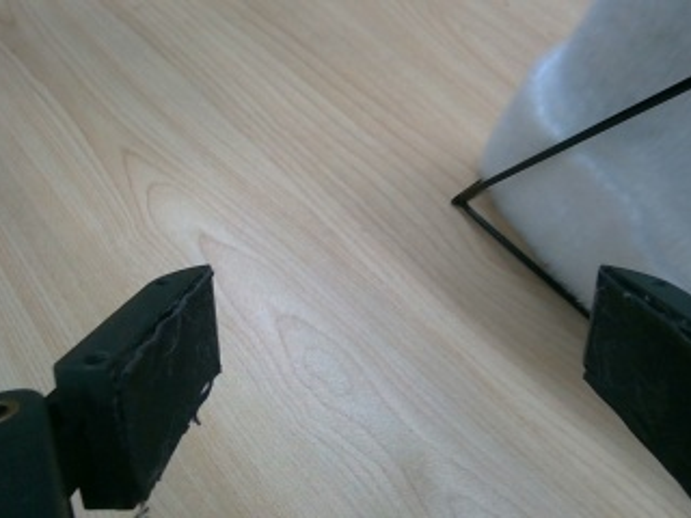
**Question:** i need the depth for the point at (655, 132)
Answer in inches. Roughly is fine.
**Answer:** 6

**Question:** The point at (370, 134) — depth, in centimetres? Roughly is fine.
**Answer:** 26

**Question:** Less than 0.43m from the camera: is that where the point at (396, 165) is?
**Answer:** yes

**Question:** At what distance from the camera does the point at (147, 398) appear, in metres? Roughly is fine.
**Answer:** 0.07

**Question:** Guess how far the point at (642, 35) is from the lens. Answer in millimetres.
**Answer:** 150

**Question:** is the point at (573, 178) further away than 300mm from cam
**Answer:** no

